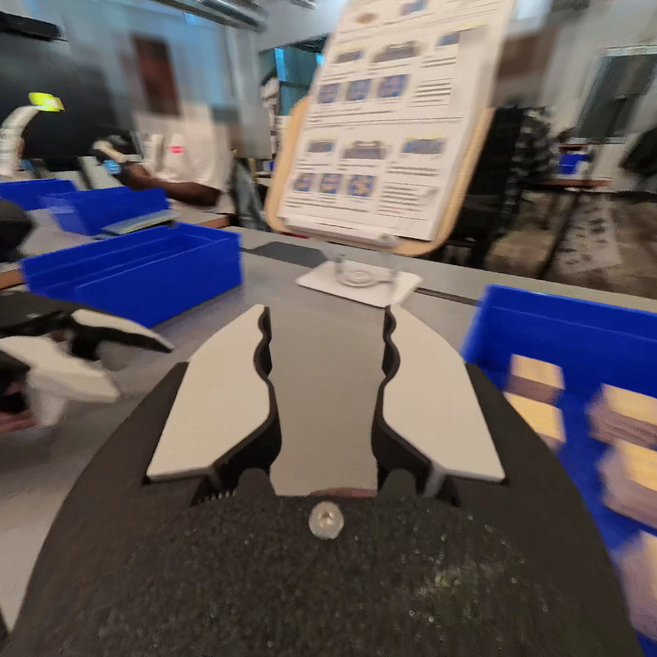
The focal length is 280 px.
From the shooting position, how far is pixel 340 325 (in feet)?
1.479

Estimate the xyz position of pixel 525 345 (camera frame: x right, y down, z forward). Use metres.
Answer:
(0.234, 0.019, 0.331)

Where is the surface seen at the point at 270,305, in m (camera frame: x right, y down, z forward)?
(-0.107, -0.043, 0.513)

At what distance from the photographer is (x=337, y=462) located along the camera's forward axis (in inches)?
10.23

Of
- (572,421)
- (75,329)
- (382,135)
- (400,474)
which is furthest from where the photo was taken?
(382,135)

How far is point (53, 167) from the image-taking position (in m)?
2.940

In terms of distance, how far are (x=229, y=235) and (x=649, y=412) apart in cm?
63.4

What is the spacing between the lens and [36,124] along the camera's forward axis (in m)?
2.745

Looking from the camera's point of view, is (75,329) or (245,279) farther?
(245,279)

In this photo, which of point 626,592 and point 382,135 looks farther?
point 382,135

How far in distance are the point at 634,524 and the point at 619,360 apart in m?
0.159

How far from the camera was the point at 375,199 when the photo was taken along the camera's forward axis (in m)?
0.420

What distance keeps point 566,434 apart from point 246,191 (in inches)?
60.55

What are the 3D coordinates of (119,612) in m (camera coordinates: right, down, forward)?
(-0.030, 0.040, 0.040)

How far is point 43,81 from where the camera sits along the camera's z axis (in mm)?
2699

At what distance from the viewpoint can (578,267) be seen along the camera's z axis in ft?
6.195

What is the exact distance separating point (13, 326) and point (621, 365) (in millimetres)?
564

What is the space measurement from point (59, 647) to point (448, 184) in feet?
1.491

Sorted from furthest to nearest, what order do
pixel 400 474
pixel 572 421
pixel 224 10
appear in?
pixel 224 10
pixel 572 421
pixel 400 474

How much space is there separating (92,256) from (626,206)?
20.139 ft

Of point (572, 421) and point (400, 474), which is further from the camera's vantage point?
point (572, 421)

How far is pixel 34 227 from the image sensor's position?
23.0 cm

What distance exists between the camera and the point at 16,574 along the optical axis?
198 millimetres
